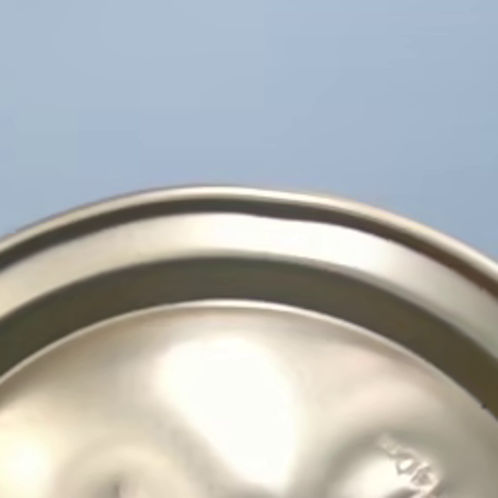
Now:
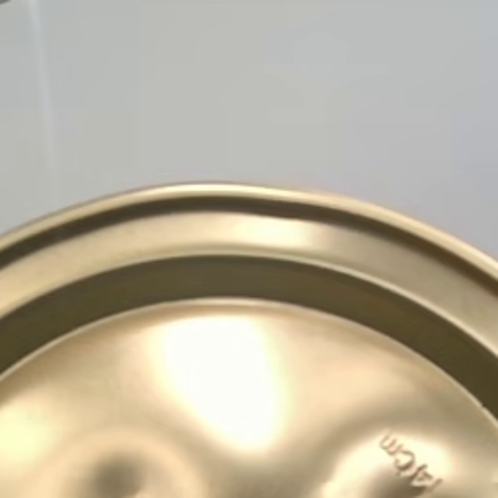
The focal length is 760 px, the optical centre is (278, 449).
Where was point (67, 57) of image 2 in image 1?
out of view
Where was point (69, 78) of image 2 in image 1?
out of view
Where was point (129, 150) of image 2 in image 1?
out of view
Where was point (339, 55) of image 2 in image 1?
out of view
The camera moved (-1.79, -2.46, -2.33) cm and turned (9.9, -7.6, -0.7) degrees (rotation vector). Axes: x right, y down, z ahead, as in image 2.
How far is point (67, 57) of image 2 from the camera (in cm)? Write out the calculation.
Match in image 1: out of view, so can't triangulate
Estimated depth ≈ 32.2 cm
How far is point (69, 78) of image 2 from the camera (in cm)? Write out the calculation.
Match in image 1: out of view, so can't triangulate
Estimated depth ≈ 32.0 cm
